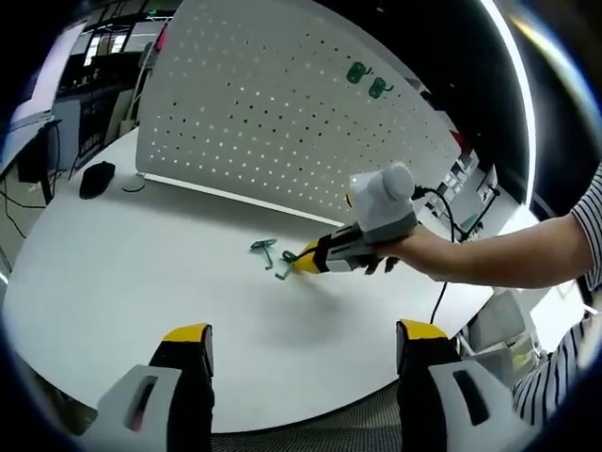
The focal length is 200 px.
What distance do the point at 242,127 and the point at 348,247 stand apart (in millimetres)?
250

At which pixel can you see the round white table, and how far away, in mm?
(141, 282), 170 mm

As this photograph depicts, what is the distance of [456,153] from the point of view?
1.330 ft

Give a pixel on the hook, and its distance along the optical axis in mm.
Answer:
(288, 255), 309 mm

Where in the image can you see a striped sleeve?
(565, 359)

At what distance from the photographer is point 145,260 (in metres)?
0.192

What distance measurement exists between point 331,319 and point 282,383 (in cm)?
12.2

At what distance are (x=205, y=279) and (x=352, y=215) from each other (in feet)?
1.195

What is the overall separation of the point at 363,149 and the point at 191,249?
0.352 metres

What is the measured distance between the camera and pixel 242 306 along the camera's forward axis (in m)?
0.221

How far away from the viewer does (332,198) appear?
1.407ft

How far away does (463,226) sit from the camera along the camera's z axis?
158.3 centimetres

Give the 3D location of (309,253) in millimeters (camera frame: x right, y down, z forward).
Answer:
(10, 31, 282)

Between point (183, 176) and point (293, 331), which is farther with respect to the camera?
point (183, 176)

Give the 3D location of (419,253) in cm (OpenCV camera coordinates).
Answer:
(12.5, 2.3, 18.5)

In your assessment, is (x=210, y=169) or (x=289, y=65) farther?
(x=210, y=169)

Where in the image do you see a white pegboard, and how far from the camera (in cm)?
(272, 104), 27.0 cm

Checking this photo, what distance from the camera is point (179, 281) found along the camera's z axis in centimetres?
20.1

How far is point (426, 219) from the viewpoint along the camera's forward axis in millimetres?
1211

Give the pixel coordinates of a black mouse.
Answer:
(96, 179)

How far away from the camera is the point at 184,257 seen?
0.229 m
